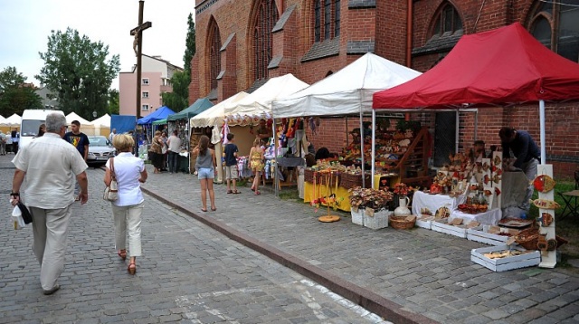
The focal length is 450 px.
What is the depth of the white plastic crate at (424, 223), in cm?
758.2
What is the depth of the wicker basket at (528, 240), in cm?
568.4
